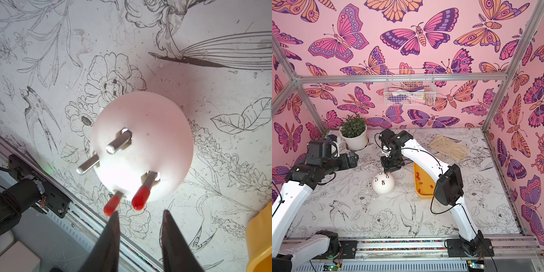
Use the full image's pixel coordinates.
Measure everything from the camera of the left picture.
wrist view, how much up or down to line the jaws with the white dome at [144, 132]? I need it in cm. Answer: up: 3.1 centimeters
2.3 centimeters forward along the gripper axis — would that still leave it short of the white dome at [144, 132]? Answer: yes
